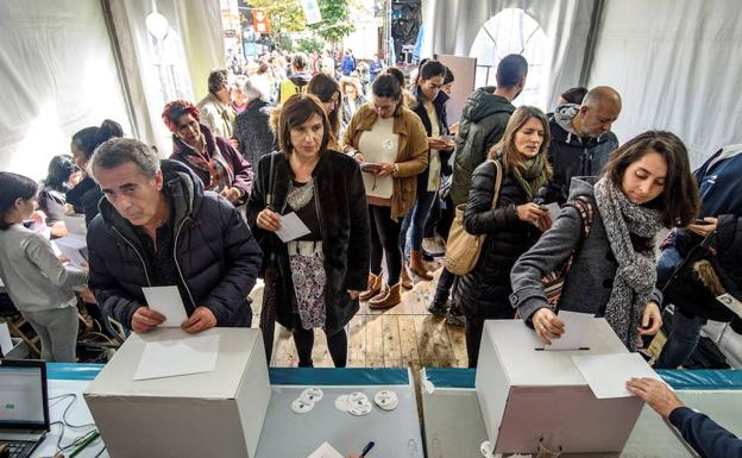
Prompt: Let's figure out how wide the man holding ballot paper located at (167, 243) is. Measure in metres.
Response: 0.477 metres

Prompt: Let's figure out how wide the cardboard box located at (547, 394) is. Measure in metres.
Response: 0.380 metres

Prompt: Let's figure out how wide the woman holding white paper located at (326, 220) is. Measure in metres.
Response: 0.410 metres

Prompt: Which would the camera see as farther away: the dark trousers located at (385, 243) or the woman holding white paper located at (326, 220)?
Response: the dark trousers

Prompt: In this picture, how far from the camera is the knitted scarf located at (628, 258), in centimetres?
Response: 134.5 centimetres

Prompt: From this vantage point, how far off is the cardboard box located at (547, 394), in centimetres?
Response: 113.7 centimetres

